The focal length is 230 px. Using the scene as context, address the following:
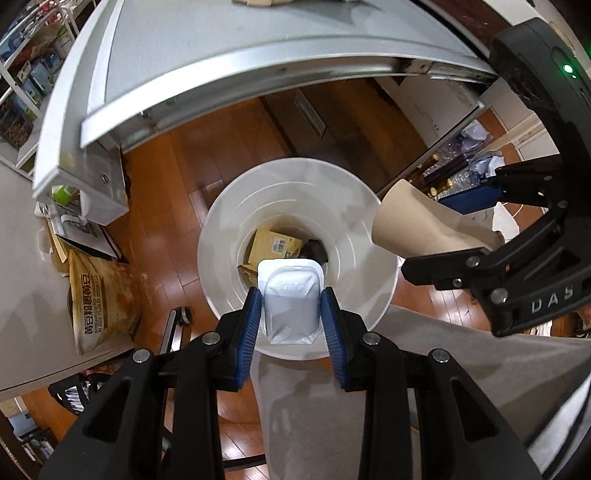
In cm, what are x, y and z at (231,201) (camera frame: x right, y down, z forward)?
(-9.1, -5.5, 32.4)

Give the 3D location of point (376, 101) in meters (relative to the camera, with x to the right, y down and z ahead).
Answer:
(0.147, -0.248, 0.348)

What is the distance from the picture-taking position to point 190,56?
8.4 centimetres

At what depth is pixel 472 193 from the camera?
0.452 ft

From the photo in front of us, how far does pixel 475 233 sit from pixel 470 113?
213 mm

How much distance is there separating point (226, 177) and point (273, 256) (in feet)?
1.669

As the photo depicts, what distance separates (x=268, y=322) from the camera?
115mm

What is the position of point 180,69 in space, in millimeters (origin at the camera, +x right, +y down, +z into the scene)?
(-50, -75, 73)

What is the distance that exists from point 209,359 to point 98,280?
650 mm

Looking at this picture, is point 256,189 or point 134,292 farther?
point 134,292

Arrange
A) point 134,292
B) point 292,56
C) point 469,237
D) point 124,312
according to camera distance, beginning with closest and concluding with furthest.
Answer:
point 292,56 → point 469,237 → point 124,312 → point 134,292

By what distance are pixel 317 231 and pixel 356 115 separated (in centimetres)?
26.1

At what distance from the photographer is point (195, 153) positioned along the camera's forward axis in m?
0.829

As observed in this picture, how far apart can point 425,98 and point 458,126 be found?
6.3 centimetres

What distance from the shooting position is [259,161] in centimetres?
86.0

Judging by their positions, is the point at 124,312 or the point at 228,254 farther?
the point at 124,312

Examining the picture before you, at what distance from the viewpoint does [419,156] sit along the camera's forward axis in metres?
0.327

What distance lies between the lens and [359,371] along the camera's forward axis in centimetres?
6.7

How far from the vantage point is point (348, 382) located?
0.067 metres

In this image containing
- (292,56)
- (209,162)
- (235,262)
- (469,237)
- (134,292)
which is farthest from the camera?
(209,162)

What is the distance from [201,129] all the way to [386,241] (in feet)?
3.144

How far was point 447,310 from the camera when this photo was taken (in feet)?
2.868

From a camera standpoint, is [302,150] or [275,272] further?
[302,150]
